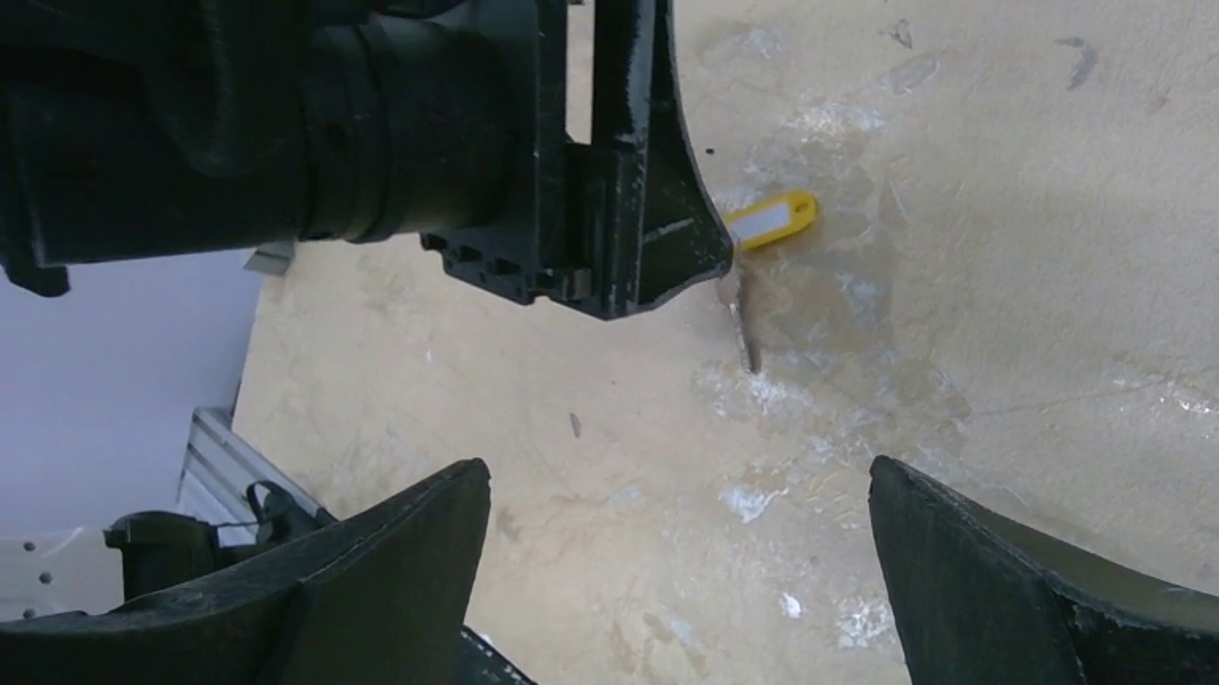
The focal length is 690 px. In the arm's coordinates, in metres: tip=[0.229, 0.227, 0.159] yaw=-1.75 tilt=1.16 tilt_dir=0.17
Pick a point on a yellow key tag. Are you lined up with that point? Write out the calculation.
Yellow key tag: pixel (763, 223)
Spot straight below the gripper: (912, 526)
Error right in the image ≈ -0.049 m
Error up in the image ≈ 0.131 m
Image right, in the arm's axes = (cos(yaw), sin(yaw)) = (cos(-1.75), sin(-1.75)) = (-0.178, -0.984)
Image up, in the arm's axes = (-sin(yaw), cos(yaw)) = (0.984, -0.178)
Move = error right × image right + error up × image up = -0.049 × (-0.178, -0.984) + 0.131 × (0.984, -0.178) = (0.138, 0.025) m
Target = tip + move = (0.229, 0.227) + (0.138, 0.025) = (0.367, 0.252) m
Distance to move = √(0.138² + 0.025²) = 0.140 m
Lined up (within 0.02 m)? 0.140 ≥ 0.02, so no
